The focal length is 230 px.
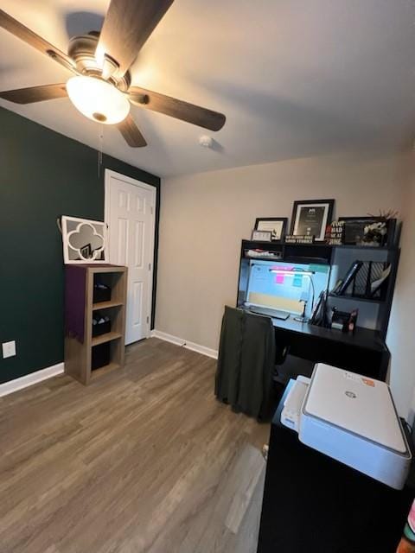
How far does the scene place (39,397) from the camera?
201 cm

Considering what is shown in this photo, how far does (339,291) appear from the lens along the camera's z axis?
2.03 meters

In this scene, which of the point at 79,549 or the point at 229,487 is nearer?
the point at 79,549

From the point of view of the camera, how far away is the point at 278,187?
8.07ft

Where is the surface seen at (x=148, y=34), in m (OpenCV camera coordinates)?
(-0.21, -0.87, 0.83)

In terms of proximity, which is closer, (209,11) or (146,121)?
(209,11)

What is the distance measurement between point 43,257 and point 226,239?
189cm

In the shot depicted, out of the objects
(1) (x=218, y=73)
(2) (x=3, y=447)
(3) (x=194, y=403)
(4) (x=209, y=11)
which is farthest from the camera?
(3) (x=194, y=403)

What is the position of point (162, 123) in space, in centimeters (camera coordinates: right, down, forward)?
(-36, -120, 182)

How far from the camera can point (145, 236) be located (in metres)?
3.15

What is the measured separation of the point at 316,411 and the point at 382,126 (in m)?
1.94

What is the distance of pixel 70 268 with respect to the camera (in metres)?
2.26

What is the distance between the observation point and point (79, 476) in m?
1.36

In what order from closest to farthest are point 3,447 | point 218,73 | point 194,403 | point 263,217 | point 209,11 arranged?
point 209,11 < point 218,73 < point 3,447 < point 194,403 < point 263,217

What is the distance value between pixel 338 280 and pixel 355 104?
137cm

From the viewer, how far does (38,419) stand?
5.78 feet

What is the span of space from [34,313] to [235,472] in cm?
211

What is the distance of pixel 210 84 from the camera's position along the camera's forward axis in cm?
136

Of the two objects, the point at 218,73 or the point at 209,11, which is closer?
the point at 209,11

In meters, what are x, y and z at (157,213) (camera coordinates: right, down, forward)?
(-0.70, -0.89, 3.29)

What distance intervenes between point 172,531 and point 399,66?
8.25 ft

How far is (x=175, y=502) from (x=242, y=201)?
8.49 ft

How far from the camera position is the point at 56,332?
2336mm
